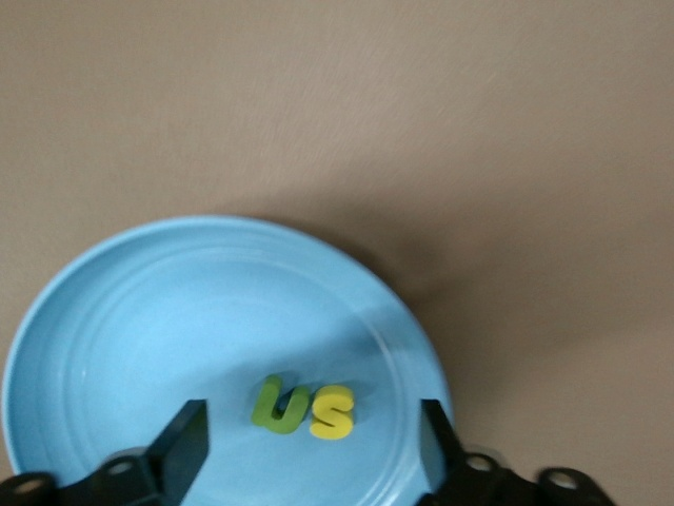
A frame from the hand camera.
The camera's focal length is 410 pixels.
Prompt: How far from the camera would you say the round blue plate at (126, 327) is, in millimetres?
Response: roughly 189 millimetres

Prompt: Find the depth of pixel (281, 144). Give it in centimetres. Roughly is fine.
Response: roughly 18 centimetres

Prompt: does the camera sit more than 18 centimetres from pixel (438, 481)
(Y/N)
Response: N

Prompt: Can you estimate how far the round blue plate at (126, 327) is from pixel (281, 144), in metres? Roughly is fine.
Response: roughly 0.11 metres

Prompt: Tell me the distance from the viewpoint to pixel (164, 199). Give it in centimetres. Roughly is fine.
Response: roughly 18 centimetres

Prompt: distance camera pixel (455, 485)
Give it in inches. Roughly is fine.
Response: roughly 4 inches

